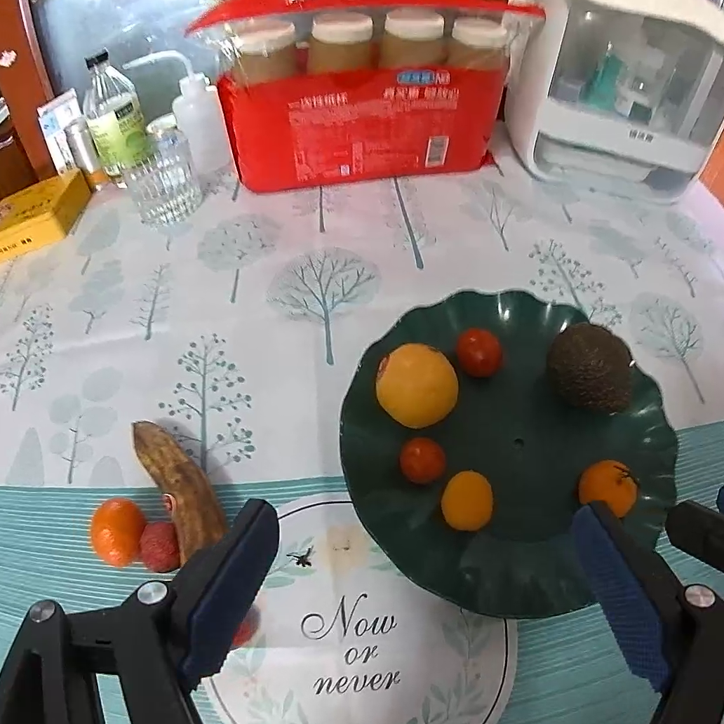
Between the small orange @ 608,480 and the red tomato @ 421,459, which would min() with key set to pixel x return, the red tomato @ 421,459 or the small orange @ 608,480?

the red tomato

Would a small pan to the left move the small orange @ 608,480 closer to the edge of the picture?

yes

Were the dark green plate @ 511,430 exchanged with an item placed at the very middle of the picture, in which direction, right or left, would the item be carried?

right

